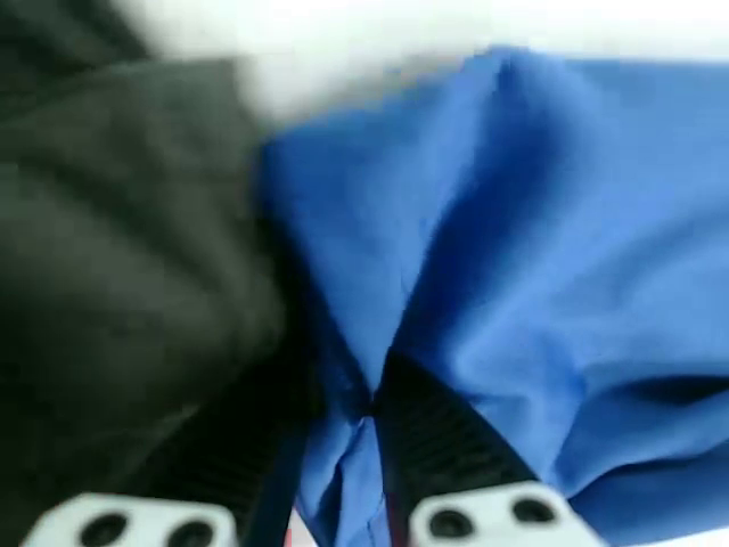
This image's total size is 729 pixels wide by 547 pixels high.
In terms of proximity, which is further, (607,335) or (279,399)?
(607,335)

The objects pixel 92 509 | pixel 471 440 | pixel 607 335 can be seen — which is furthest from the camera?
pixel 607 335

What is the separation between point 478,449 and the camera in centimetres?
9.0

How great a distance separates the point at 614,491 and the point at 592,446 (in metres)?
0.021

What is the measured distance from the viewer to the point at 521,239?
0.117 m

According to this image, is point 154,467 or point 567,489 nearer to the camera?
point 154,467

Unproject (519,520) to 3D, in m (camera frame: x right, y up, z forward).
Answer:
(0.023, -0.036, 0.076)

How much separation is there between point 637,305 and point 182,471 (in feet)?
0.384

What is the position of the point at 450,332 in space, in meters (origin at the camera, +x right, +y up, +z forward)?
(0.022, -0.014, 0.128)

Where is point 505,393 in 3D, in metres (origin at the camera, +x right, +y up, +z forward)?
(0.039, -0.033, 0.141)

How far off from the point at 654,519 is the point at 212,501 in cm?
14.9

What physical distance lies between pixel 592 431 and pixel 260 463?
0.116 metres

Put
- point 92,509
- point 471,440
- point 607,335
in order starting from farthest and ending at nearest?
point 607,335 → point 471,440 → point 92,509

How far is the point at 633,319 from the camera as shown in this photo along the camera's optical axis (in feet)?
0.458

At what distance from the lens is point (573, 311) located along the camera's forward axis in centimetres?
13.6

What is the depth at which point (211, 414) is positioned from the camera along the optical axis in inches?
3.90

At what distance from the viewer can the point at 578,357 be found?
0.481 feet

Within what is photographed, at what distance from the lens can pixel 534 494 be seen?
7.8cm

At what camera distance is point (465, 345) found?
0.128 m

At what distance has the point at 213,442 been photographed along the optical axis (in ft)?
0.299

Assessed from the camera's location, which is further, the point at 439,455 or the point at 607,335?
the point at 607,335

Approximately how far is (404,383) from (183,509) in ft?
0.176
